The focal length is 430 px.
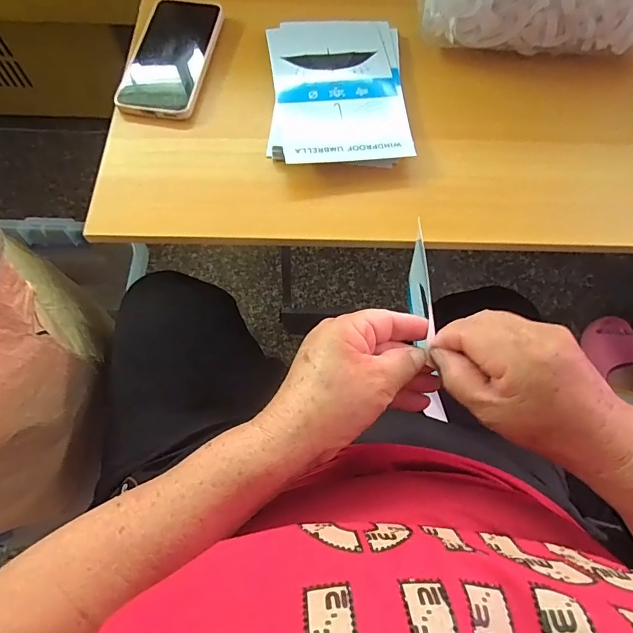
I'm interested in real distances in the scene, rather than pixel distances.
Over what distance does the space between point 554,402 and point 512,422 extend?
0.025m

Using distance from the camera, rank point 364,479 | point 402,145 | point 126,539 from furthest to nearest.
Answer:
point 402,145 → point 364,479 → point 126,539

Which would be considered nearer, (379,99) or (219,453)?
(219,453)

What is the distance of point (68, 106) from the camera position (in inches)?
42.75

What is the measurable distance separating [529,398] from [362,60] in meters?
0.384

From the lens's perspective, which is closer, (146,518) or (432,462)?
(146,518)

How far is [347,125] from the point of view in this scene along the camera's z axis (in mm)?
402

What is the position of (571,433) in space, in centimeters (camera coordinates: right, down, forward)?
(13.1, 6.0, 21.9)

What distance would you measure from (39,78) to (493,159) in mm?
1136

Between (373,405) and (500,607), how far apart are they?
0.325 feet

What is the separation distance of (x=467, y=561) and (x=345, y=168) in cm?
33.4

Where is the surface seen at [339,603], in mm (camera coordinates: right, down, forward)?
(8, 95, 141)

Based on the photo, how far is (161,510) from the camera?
208 mm

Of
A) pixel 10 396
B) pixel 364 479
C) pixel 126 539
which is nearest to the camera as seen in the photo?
pixel 126 539

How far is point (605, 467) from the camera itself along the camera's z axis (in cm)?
22.2

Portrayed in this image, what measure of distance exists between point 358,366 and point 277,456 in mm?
61

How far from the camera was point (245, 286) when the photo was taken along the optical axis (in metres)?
0.976

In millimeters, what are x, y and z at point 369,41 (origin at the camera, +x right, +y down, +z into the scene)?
(56, -292, 453)

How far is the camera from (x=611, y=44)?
0.440m

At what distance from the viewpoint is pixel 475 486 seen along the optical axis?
0.268m

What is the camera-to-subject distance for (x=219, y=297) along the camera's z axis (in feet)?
1.894

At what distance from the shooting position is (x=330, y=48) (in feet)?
1.453

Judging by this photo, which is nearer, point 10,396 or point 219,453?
point 219,453
